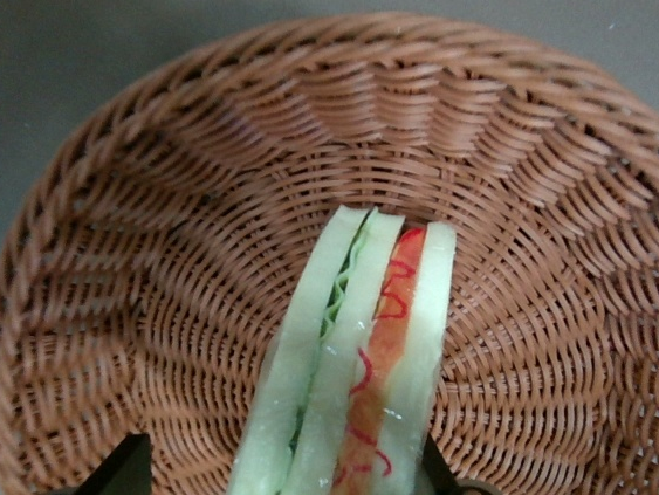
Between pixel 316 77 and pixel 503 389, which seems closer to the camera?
pixel 316 77

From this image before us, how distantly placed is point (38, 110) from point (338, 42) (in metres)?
0.15

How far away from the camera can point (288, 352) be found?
13.9 cm

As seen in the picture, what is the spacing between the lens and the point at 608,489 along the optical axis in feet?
0.62

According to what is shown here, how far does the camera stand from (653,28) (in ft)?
0.58

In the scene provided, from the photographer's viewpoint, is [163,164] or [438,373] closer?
[438,373]

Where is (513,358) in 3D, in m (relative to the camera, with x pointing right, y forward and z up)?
(0.078, 0.190, -0.047)

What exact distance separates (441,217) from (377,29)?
0.250 feet

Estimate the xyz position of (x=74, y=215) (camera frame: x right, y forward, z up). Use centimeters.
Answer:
(-9.1, 16.5, 1.1)

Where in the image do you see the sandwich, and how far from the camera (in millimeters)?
(351, 370), 134 millimeters

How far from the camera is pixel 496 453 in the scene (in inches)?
7.76

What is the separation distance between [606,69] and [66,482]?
0.938 feet

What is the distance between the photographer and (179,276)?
0.663ft

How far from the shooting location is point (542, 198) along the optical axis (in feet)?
0.56

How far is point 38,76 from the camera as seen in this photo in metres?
0.20

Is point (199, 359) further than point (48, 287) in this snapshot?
Yes

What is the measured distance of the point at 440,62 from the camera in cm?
13.6

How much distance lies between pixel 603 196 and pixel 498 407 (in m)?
0.10
